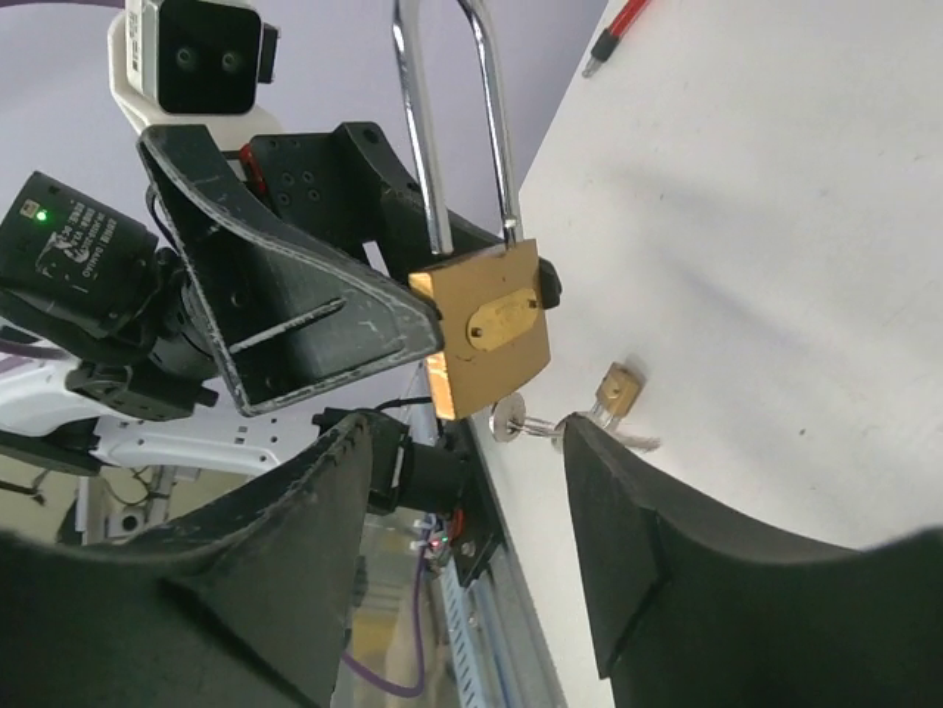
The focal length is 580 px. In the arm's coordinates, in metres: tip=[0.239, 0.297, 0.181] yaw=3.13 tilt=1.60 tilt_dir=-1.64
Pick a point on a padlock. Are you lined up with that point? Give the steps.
Padlock: pixel (486, 291)
Going straight down, the gripper lands at: (885, 549)
Offset right in the image: about 0.011 m (measured in the arm's xy plane; from this camera angle, the point appears left of the landing spot)
Offset up in the image: about 0.043 m
Image right, in the arm's axes = (cos(yaw), sin(yaw)) = (cos(3.13), sin(3.13)) = (-1.000, 0.012)
Image up, in the arm's axes = (-sin(yaw), cos(yaw)) = (-0.012, -1.000)
Move = offset right * image right + offset up * image up = 0.011 * (-1.000, 0.012) + 0.043 * (-0.012, -1.000) = (-0.012, -0.043) m
New position = tip + move = (0.239, 0.297) + (-0.012, -0.043) = (0.227, 0.254) m
Distance to move = sqrt((-0.012)^2 + (-0.043)^2) = 0.045 m
Lined up (within 0.02 m)? 0.045 >= 0.02, so no
